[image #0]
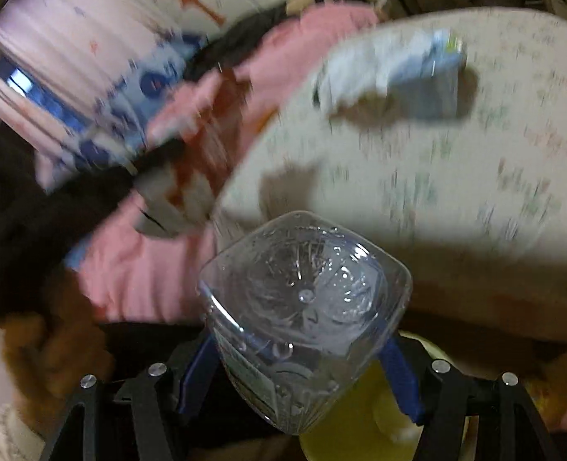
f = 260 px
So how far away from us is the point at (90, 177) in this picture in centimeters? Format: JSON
{"estimate_cm": 9.6}
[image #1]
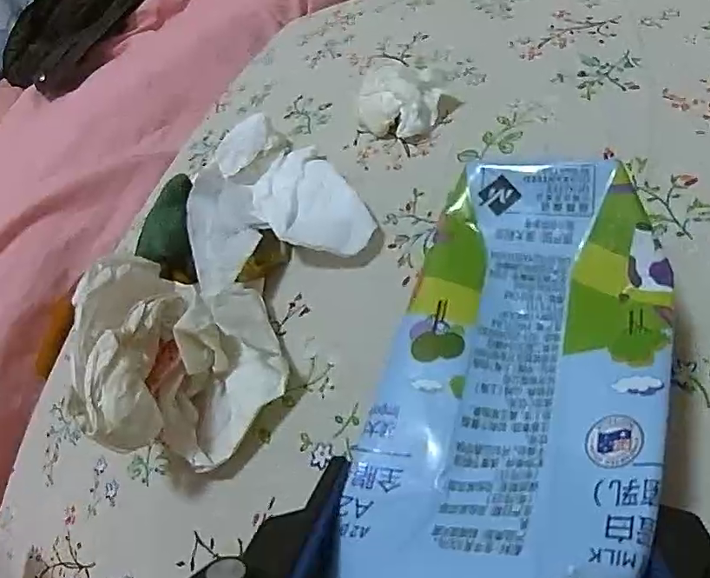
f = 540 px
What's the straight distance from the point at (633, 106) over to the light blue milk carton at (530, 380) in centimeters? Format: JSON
{"estimate_cm": 14.8}
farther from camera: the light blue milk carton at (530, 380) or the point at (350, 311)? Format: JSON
{"estimate": "point at (350, 311)"}
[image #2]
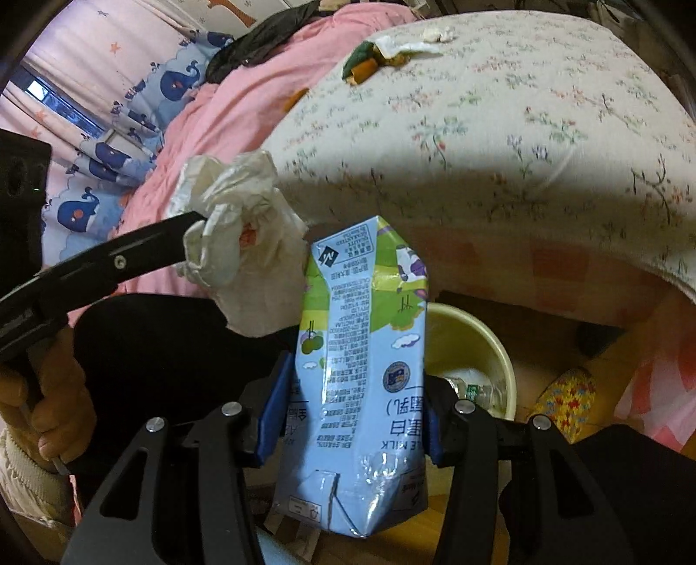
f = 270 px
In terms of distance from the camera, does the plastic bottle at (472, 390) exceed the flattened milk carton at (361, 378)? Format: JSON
{"estimate": true}
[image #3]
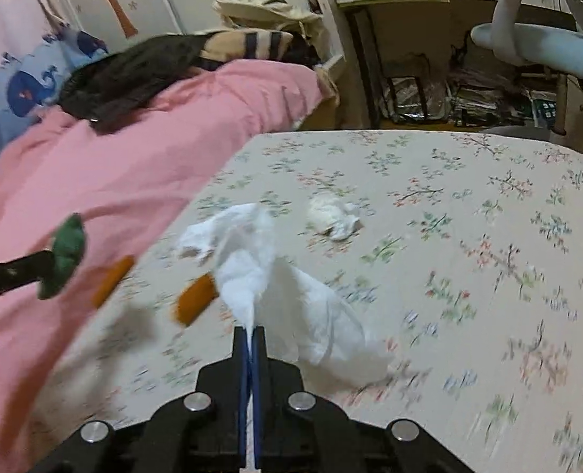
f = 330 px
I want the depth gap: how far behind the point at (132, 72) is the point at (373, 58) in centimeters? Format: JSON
{"estimate_cm": 58.9}
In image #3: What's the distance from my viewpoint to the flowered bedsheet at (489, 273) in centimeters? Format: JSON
{"estimate_cm": 22.6}
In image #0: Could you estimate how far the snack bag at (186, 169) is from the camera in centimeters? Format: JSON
{"estimate_cm": 15.6}
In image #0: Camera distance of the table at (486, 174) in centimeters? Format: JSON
{"estimate_cm": 12.4}
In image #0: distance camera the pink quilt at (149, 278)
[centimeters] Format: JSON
{"estimate_cm": 32.0}
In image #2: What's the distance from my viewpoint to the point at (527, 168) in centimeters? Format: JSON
{"estimate_cm": 11.0}
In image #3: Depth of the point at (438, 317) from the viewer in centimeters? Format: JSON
{"estimate_cm": 21.2}
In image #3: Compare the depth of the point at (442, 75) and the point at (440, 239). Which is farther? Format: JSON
{"estimate": "point at (442, 75)"}
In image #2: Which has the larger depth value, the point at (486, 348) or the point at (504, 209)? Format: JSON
{"estimate": "point at (486, 348)"}
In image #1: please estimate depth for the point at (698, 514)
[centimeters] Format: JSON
{"estimate_cm": 9.2}
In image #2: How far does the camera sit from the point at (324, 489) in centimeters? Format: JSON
{"estimate_cm": 7.0}
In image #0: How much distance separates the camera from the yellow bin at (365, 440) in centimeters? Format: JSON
{"estimate_cm": 29.8}
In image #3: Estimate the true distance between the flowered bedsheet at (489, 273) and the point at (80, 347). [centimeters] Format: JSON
{"estimate_cm": 37.7}
